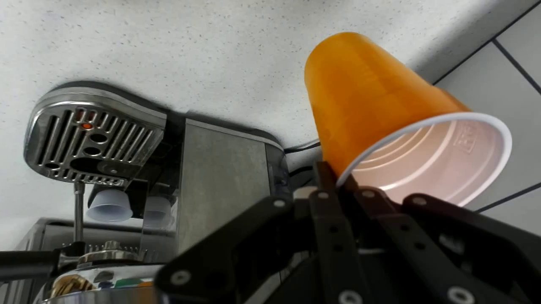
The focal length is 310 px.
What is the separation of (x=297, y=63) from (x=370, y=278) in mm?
358

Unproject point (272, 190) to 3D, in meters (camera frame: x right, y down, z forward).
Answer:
(0.000, 0.056, 0.457)

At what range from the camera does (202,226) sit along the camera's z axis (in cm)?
35.9

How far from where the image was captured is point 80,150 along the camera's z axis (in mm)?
410

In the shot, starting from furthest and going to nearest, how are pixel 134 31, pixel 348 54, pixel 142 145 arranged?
pixel 142 145
pixel 134 31
pixel 348 54

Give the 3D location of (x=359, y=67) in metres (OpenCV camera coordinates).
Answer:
(0.046, -0.045, 0.165)

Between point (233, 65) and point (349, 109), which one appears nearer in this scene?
point (349, 109)

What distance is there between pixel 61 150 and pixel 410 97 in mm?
425

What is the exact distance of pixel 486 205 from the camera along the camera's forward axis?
0.429 m

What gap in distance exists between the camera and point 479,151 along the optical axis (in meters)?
0.164

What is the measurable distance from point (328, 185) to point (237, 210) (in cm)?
27.8

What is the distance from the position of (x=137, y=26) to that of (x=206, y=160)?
17.6cm

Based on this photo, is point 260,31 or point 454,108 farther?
point 260,31

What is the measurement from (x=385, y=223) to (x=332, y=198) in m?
0.027

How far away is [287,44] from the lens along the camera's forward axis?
0.383 meters

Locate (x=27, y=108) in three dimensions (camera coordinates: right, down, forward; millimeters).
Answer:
(-308, -55, 390)

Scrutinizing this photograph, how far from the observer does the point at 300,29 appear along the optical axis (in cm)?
36.7

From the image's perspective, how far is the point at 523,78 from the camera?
41.3 centimetres

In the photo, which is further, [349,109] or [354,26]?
[354,26]

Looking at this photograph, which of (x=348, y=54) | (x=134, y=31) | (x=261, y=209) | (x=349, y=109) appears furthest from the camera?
(x=134, y=31)

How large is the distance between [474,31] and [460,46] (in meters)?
0.025

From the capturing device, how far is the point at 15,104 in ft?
1.246

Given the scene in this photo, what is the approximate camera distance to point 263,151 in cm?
48.6
